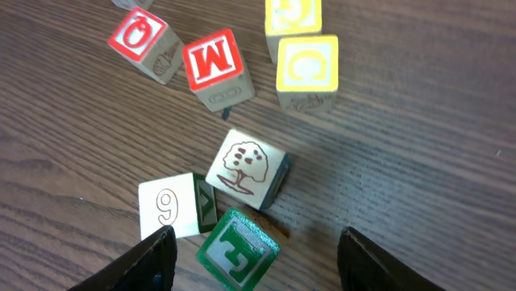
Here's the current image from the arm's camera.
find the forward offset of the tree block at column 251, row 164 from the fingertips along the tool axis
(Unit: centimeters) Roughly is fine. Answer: 4 cm or so.
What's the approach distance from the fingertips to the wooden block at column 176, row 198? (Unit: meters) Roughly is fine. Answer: About 0.03 m along the axis.
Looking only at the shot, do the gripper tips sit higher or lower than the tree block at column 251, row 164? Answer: In the shot, the gripper tips appear lower than the tree block at column 251, row 164.
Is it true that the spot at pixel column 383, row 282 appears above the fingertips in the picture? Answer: No.
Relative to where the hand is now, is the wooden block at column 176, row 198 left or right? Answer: Pretty sure it's left.
